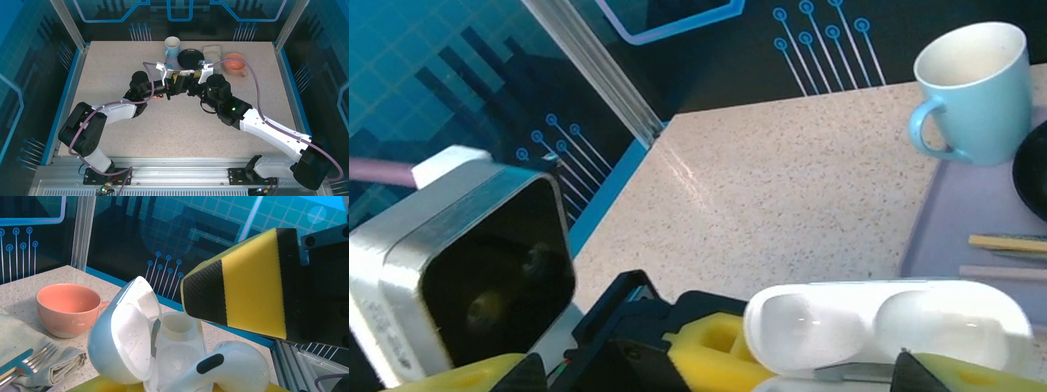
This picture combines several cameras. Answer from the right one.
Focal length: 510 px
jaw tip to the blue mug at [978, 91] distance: 372 mm
